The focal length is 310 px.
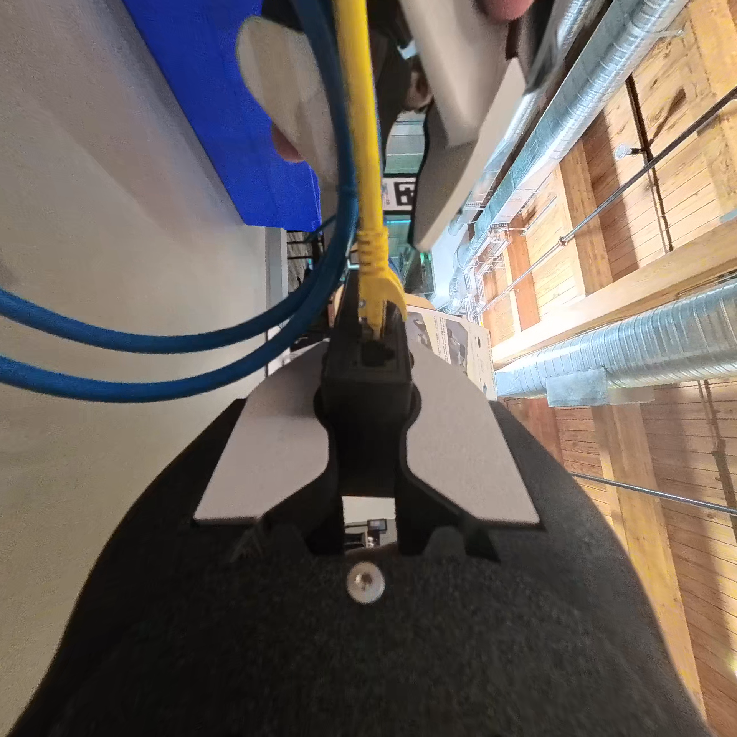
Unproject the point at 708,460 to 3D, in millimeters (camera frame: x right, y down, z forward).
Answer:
(2588, 696, 2352)

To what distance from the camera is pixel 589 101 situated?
260.6 cm

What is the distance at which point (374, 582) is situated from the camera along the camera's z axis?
0.051 metres

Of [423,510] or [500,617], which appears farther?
[423,510]

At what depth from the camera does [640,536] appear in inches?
106.05

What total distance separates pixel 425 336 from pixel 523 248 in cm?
478.0

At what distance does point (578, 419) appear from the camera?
369.3 centimetres

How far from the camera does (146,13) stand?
0.673 ft

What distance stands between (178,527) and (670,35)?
12.113 ft

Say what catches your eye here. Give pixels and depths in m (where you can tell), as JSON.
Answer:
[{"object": "yellow ethernet cord", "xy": [372, 279]}, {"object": "blue bin", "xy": [223, 99], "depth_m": 0.257}]

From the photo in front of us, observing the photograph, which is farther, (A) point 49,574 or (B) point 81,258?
(B) point 81,258

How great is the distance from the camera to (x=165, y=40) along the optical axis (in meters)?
0.219

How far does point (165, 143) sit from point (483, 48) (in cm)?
26.0

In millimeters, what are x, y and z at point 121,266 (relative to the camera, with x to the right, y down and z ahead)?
(-148, -61, 185)

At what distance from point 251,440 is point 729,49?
12.018 ft

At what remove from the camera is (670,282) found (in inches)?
78.88

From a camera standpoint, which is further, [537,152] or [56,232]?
[537,152]

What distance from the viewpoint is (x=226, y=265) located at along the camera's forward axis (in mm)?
346
